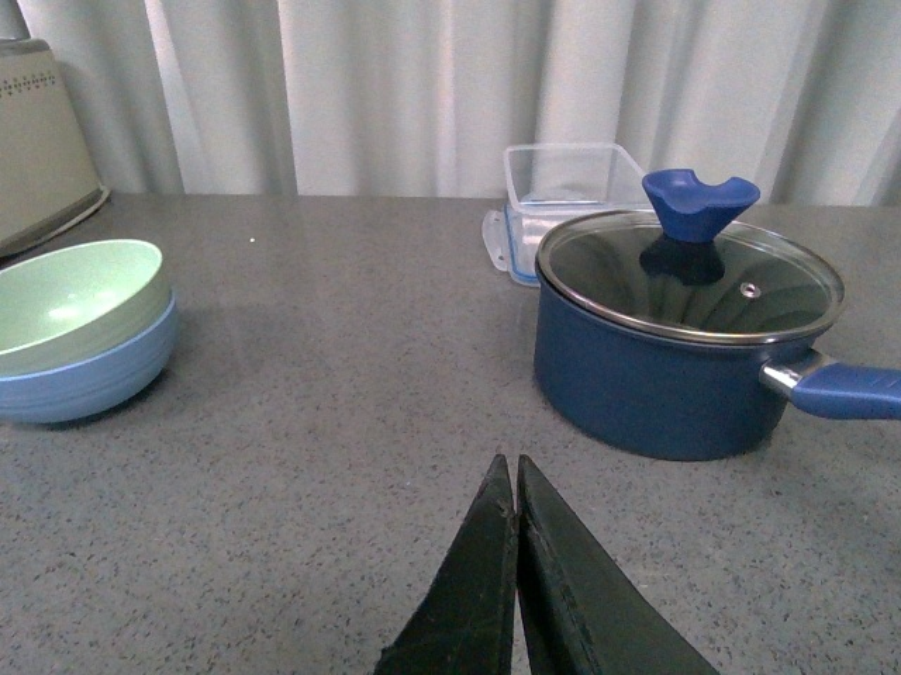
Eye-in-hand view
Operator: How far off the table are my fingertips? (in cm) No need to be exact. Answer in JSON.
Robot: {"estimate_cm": 16}
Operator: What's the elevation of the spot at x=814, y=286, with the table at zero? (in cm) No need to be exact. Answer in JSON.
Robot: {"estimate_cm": 9}
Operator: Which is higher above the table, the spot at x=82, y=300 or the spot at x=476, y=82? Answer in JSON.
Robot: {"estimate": "spot at x=476, y=82"}
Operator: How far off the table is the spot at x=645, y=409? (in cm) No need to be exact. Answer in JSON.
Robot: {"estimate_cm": 4}
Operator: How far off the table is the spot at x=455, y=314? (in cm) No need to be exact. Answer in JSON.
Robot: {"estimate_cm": 0}
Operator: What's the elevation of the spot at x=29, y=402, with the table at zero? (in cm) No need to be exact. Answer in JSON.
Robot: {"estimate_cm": 4}
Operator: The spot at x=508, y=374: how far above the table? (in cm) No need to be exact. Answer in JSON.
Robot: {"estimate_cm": 0}
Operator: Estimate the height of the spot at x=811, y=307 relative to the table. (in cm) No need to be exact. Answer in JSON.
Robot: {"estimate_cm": 9}
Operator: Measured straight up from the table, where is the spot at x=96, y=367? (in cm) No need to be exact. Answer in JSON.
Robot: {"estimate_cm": 5}
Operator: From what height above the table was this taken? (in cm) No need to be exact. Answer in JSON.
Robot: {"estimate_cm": 23}
